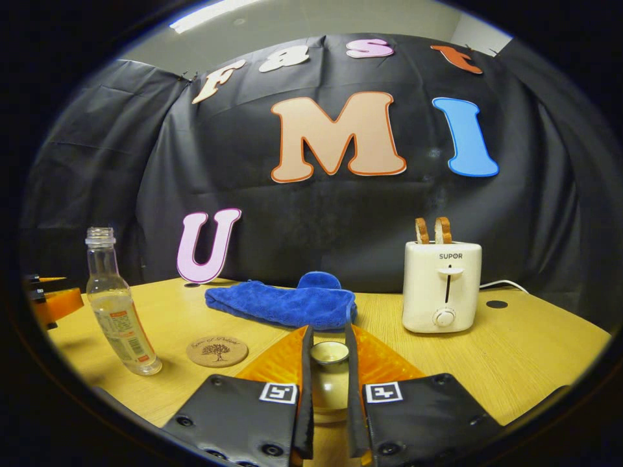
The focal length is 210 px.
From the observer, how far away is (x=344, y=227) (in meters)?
0.586

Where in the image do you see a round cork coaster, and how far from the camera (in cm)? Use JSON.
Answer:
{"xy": [217, 351], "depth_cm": 24.5}

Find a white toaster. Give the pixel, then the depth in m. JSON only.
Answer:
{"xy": [442, 285], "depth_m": 0.263}

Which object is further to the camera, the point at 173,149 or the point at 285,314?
the point at 173,149

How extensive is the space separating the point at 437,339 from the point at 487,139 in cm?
63.4

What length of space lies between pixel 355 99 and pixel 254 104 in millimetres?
391

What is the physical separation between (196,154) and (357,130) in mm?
669

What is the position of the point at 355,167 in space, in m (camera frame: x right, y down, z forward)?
(0.122, -0.211, 0.551)

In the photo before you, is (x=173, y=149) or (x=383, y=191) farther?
(x=173, y=149)

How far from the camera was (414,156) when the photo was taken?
1.623 feet

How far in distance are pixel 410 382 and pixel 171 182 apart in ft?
3.569

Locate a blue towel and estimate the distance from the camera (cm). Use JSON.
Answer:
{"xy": [288, 301], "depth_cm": 40.9}

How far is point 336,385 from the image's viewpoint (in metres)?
0.076

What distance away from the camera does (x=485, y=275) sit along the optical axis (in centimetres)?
42.7

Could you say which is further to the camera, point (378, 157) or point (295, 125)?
point (295, 125)

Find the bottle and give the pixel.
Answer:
[118, 311]

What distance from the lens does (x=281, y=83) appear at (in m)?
0.615

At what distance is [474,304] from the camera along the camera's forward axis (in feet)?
0.796

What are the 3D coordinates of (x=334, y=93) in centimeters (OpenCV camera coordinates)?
(6.3, -54.5, 56.0)

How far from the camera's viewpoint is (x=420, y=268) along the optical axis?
28.8 centimetres

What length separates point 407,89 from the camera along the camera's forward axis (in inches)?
18.85
